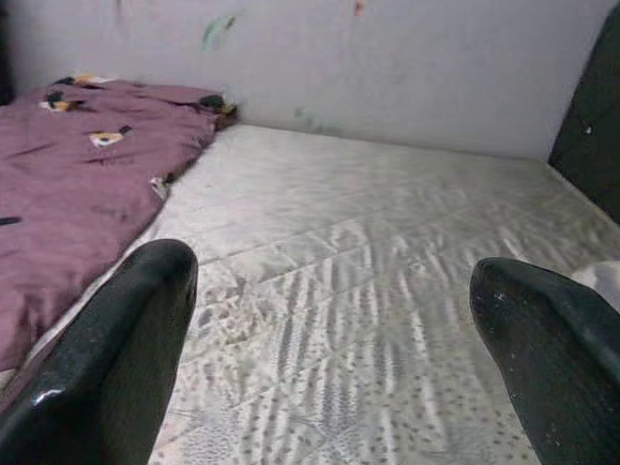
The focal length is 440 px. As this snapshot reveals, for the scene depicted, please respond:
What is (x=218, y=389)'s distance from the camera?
53.5 centimetres

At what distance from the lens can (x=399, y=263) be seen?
827mm

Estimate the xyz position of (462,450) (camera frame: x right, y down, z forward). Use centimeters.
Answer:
(17.6, 25.3, 50.0)

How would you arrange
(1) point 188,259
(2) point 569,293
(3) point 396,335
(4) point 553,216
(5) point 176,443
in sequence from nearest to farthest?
(2) point 569,293, (1) point 188,259, (5) point 176,443, (3) point 396,335, (4) point 553,216

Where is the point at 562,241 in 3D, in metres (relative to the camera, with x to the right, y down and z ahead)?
(0.566, 0.021, 0.977)

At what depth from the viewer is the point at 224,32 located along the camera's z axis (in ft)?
4.378

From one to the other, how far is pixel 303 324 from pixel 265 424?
18.0 centimetres

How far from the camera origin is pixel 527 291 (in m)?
0.082

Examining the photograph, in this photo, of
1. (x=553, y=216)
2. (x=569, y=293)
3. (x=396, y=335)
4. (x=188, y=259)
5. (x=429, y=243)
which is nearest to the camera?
(x=569, y=293)

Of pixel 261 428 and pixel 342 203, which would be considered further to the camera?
pixel 342 203

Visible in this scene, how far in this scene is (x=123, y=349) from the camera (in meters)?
0.064

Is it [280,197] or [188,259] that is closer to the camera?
[188,259]

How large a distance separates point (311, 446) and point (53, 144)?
3.171ft

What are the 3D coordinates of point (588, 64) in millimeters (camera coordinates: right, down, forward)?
(805, -485, 1267)

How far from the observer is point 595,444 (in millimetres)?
63

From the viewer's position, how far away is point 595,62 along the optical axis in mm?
1237

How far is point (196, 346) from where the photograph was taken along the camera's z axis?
0.592m

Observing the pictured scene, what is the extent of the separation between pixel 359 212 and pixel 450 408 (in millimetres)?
519

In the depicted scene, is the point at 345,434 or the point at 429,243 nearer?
the point at 345,434

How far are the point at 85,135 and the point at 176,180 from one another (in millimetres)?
308

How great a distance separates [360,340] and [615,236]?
77.3 centimetres

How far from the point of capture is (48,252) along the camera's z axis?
70.2 cm

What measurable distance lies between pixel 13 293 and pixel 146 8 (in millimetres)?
1055
